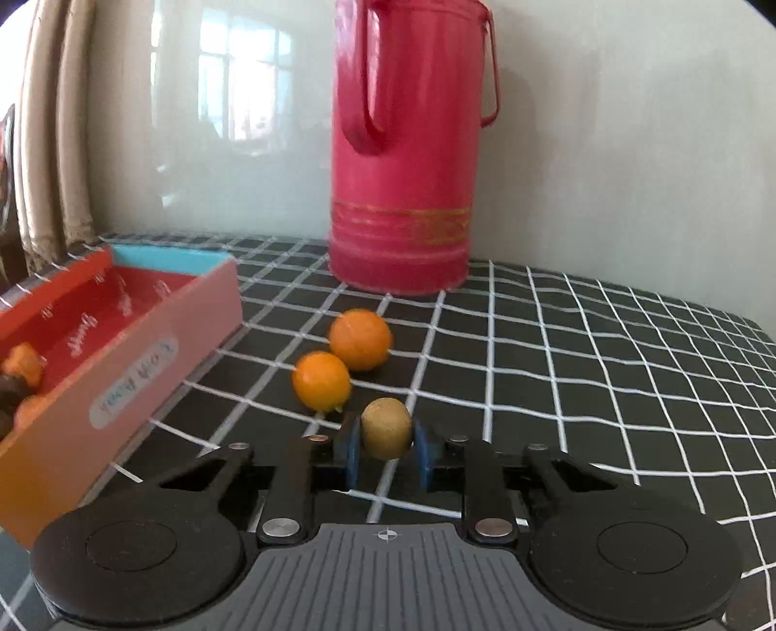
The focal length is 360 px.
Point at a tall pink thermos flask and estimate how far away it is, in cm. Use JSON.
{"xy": [411, 60], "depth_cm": 22.3}
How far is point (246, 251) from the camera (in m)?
0.419
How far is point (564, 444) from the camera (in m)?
0.181
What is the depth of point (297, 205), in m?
0.465
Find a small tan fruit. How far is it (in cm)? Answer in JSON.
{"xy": [386, 423], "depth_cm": 12.7}
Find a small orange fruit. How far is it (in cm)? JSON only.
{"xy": [319, 377], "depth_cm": 18.7}
